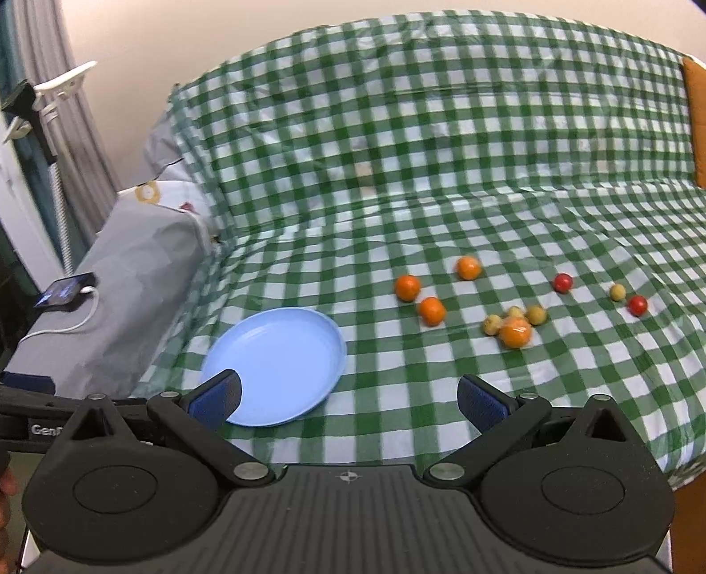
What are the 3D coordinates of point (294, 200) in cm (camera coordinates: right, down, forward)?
(-13.1, -19.6, 72.7)

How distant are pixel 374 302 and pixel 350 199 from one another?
32.3cm

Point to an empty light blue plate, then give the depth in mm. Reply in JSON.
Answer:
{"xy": [277, 363], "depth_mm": 422}

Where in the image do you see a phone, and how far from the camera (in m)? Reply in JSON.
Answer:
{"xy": [63, 294], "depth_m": 0.365}

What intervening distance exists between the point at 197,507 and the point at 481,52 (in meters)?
0.802

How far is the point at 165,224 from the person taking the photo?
55.7cm

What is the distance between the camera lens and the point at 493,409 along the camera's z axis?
9.7 centimetres

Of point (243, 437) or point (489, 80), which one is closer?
point (243, 437)

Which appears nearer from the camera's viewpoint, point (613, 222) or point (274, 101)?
point (613, 222)

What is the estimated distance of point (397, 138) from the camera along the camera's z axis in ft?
2.151

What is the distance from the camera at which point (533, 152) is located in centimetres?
63.2

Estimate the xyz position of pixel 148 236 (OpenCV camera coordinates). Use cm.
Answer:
(-36.9, -9.4, 51.8)

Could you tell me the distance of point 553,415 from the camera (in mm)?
77

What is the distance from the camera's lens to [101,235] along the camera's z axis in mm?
503

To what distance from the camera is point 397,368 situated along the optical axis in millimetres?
386

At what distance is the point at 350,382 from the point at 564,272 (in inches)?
13.60

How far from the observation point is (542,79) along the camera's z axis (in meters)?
0.551

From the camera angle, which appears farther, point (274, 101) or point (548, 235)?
point (274, 101)

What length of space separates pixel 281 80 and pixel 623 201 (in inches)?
31.68
